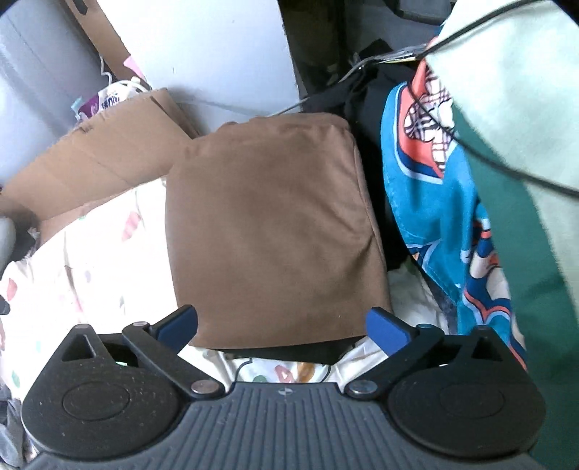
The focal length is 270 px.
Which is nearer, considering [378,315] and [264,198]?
[378,315]

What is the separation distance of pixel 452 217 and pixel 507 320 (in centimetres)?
14.4

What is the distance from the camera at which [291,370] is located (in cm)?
33.6

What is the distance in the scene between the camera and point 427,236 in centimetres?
29.6

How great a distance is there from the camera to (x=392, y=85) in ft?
1.205

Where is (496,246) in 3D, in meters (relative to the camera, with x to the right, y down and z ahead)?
(0.124, 0.000, 0.127)

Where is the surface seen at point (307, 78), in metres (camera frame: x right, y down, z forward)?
(0.047, -0.424, 0.589)

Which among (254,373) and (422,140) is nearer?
(422,140)

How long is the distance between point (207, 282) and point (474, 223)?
0.964 ft

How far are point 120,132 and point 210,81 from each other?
0.190 m

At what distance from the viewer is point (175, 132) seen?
1.387ft

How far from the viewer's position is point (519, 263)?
0.109 m

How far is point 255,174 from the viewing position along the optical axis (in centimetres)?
34.0

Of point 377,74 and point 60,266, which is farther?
point 60,266

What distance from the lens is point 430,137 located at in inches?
8.17

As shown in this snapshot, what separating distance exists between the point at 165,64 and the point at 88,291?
47.8cm

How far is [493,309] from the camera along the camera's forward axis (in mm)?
237

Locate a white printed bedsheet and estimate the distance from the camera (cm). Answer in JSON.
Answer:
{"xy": [101, 260], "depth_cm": 48.7}

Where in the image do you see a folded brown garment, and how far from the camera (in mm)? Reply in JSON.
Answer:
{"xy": [271, 227], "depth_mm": 319}
